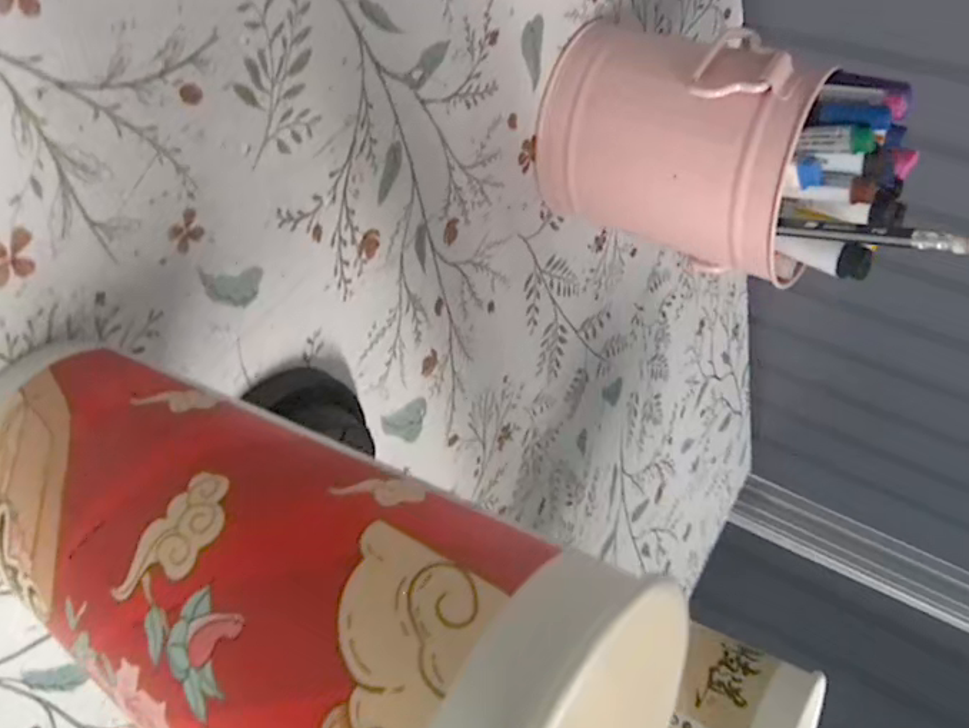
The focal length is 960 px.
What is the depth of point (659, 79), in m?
0.413
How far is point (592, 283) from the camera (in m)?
0.535
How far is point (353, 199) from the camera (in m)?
0.347
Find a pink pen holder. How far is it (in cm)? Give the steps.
Location: (666, 117)
Opposite edges: (540, 122), (789, 161)
Size in pixels = sqrt((789 - 540)**2 + (161 - 122)**2) = 252 px
Real size ~ 11.0 cm
Distance from the camera = focal length * real size / size in pixels = 960 * 11.0 / 252 = 41.9 cm
